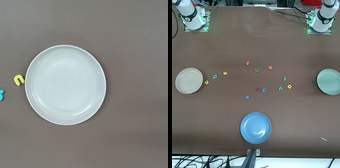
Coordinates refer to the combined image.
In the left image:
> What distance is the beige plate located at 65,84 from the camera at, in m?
0.545m
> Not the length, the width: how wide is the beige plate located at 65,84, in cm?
20.2cm
